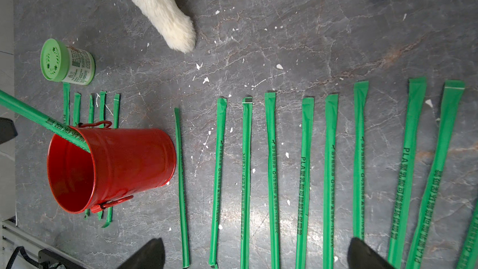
Query: 4 cm of clearance, enough for the green-lidded jar? Return a boolean.
Result: False
Query: Estimate how far from the lens the green-lidded jar is. Report lengths in cm. No need to be exact.
Result: 33
